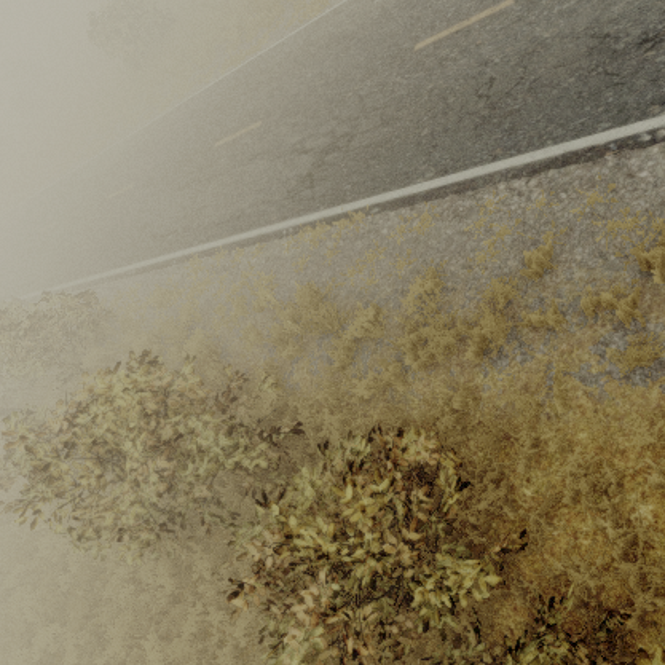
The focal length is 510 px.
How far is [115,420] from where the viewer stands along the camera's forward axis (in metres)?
7.99

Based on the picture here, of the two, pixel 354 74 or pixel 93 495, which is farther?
pixel 354 74

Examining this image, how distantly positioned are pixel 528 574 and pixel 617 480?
4.92ft

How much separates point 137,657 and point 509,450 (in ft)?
23.6

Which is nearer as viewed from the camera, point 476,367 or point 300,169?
point 476,367

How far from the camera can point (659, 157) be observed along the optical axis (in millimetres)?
6157

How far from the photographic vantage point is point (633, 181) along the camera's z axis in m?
6.31

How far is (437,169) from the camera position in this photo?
8.81 metres

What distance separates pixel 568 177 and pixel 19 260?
88.2 ft

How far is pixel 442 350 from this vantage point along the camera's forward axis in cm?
697

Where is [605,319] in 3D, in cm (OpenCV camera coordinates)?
(336, -16, 586)

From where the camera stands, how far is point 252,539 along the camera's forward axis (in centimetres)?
481

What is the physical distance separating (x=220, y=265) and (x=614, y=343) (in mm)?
9846

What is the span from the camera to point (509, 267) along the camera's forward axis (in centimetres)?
716

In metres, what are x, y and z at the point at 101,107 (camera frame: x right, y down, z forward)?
(-11.74, -11.66, 28.78)

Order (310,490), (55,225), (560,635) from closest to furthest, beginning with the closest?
(560,635)
(310,490)
(55,225)

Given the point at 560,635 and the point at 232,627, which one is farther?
the point at 232,627

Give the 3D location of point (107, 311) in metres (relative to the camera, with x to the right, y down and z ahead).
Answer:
(-6.55, -0.59, 16.32)

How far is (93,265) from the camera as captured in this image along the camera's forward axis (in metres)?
19.4

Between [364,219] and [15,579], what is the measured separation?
470 inches

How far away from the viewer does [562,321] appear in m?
6.19

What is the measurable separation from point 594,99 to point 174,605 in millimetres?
10788

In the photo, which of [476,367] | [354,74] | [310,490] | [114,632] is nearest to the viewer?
[310,490]
